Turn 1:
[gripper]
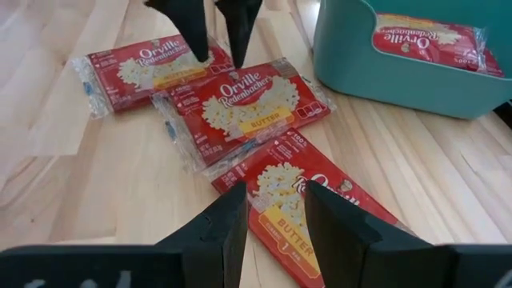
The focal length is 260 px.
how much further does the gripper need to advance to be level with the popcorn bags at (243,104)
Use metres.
0.189 m
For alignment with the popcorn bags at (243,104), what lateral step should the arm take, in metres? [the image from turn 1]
0.024 m left
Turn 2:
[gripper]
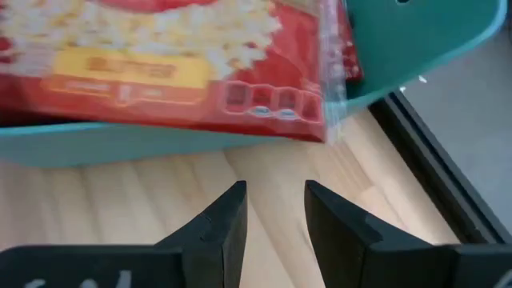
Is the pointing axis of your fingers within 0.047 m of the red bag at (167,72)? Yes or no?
no
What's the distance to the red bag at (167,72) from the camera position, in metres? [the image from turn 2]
0.111 m
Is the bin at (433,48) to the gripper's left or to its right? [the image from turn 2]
right
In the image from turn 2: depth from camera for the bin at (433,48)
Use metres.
0.122 m
